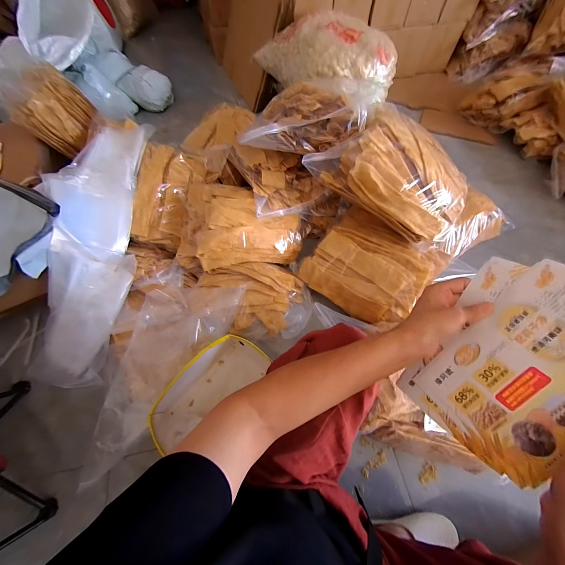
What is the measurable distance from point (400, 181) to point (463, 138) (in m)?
0.944

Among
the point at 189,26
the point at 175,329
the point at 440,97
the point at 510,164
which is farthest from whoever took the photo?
the point at 189,26

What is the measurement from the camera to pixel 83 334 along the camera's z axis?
75.8 centimetres

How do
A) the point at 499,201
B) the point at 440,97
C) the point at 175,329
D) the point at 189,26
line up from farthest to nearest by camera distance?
the point at 189,26 → the point at 440,97 → the point at 499,201 → the point at 175,329

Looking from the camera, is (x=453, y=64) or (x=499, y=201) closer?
(x=499, y=201)

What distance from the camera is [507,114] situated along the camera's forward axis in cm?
116.8

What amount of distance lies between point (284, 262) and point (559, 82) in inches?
57.36

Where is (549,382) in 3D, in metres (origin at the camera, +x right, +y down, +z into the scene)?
(0.284, 0.107, 0.261)

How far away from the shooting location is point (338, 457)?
1.343 ft

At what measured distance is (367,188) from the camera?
726 mm

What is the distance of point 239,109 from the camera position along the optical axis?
1045mm

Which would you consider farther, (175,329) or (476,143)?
(476,143)

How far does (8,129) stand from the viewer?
43.66 inches

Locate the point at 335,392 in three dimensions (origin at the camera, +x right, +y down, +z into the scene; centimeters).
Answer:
(6.5, 13.5, 30.1)

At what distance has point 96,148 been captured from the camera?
882 mm

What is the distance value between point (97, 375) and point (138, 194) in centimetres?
60.7

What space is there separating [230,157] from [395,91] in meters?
1.256

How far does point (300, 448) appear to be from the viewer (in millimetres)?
358

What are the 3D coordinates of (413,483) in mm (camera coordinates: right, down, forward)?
(345, 532, 647)

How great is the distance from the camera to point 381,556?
35.5cm

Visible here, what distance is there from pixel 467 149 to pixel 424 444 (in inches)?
55.00

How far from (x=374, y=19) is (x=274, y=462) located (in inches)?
74.78

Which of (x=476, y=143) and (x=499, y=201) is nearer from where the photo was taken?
(x=499, y=201)
